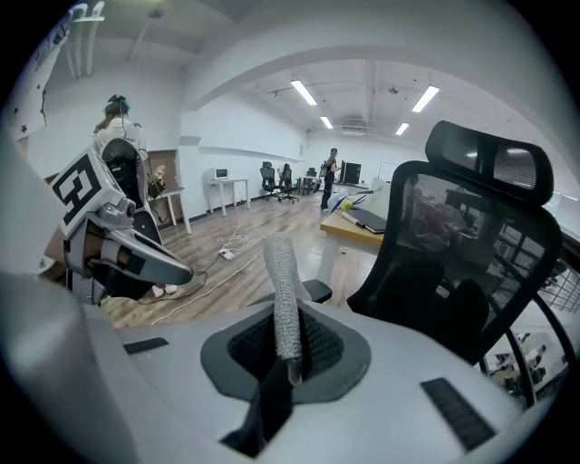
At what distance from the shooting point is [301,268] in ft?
4.559

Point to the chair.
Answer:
(454, 264)

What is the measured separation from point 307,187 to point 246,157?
275.0 centimetres

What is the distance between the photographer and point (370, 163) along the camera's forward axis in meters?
4.653

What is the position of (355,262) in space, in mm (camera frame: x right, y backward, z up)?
(756, -1502, -331)

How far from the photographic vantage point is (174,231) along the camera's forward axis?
1.943m

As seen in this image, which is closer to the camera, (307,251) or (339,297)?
(339,297)

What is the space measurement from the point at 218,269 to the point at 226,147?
2776 mm

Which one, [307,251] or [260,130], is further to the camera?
[260,130]

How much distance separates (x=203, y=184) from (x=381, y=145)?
6.145m

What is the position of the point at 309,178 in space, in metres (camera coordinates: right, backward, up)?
(0.722, -5.198, 2.210)

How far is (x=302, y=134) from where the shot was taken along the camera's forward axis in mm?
5088

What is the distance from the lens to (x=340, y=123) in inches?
167.18

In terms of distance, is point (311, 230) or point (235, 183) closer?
point (311, 230)

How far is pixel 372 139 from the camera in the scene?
4.283m

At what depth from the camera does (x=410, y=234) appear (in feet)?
1.000

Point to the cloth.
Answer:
(282, 291)

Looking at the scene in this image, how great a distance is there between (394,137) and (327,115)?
2.753 metres

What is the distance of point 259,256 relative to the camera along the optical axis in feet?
5.033
